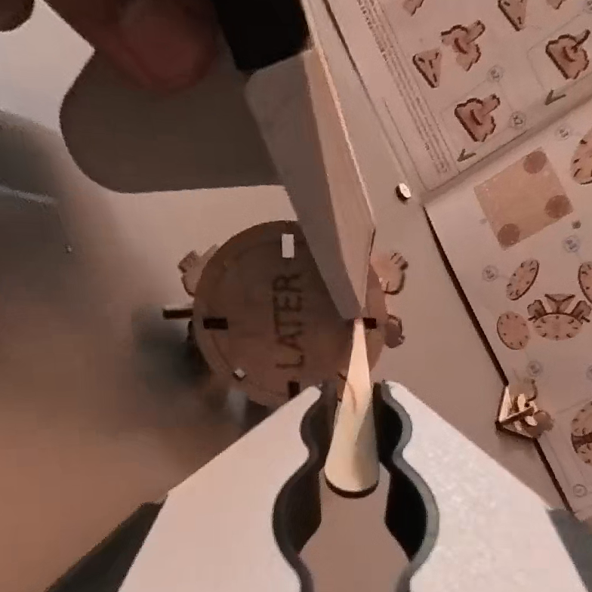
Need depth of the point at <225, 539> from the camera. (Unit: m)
about 0.08 metres
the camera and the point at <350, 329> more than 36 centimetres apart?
no
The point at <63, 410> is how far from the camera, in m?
about 0.16 metres
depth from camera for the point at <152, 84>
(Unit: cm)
about 14 centimetres
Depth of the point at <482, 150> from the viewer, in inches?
about 13 inches
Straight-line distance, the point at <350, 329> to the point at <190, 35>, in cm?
about 7 centimetres
